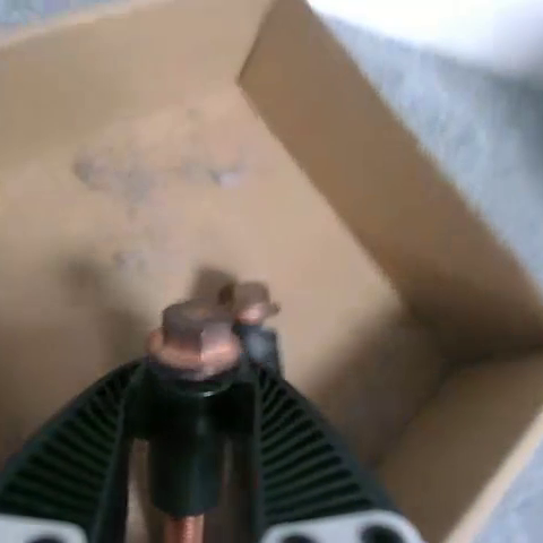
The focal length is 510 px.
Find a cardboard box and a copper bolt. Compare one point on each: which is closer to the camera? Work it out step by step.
Cardboard box: pixel (63, 174), depth ≈ 16.7 cm
Copper bolt: pixel (195, 342), depth ≈ 10.9 cm
Comparison: 10.9 < 16.7
Closer: copper bolt
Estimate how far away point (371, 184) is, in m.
0.171
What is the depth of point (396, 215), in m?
0.170
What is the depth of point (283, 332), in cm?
17.3
